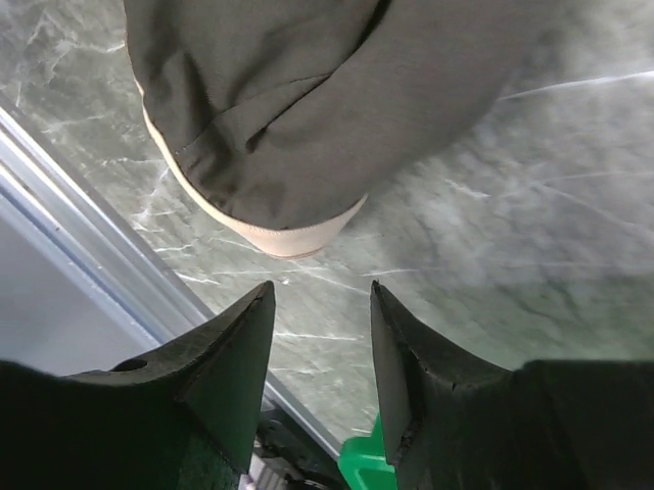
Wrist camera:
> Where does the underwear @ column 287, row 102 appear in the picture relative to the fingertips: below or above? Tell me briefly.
The underwear @ column 287, row 102 appears above the fingertips in the picture.
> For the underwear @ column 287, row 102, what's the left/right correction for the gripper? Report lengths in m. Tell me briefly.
Something like 0.011 m left.
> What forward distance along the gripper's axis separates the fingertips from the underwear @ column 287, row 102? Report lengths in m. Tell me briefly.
Roughly 0.041 m.
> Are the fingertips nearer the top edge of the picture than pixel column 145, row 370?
Yes.
